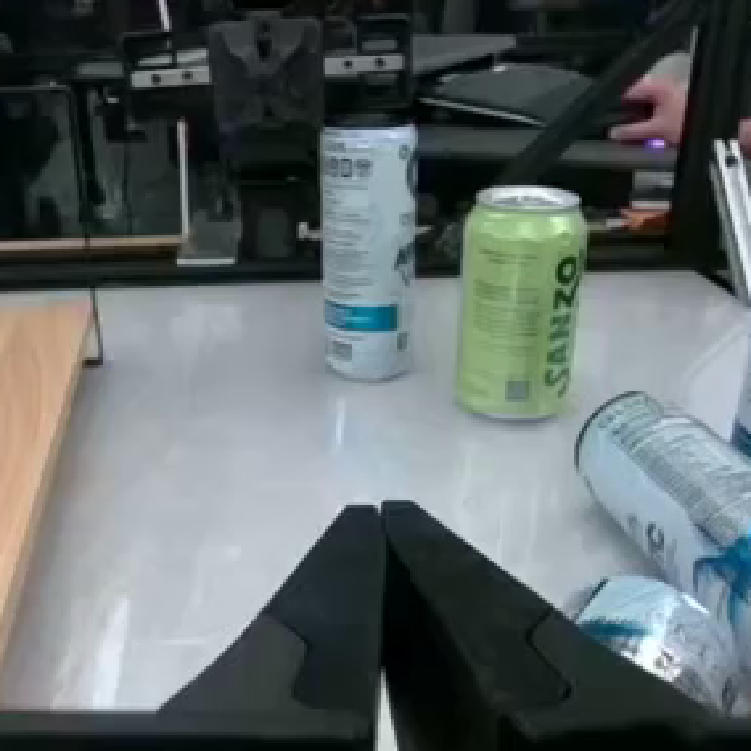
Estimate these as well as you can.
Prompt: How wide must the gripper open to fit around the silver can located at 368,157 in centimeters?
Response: 5 cm

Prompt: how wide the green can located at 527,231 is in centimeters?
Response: 6 cm

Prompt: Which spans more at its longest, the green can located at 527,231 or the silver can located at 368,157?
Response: the silver can

